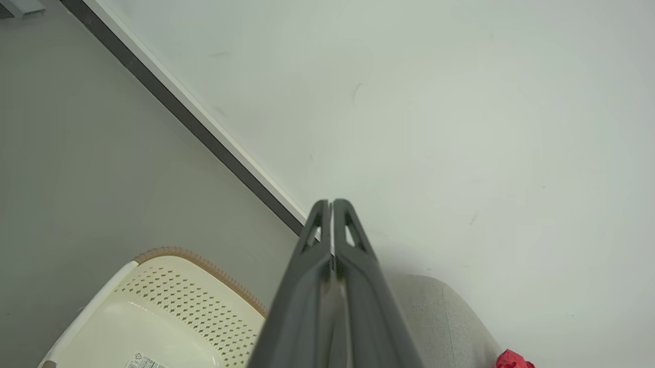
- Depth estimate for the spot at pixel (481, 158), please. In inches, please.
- Around 24.6in.
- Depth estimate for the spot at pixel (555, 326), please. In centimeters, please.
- Around 92.7cm.
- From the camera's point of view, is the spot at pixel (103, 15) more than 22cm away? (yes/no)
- Yes.
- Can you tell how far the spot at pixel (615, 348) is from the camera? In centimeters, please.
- Around 95.6cm.
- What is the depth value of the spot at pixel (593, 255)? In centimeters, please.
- Around 73.1cm.
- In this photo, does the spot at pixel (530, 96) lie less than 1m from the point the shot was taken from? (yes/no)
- Yes.
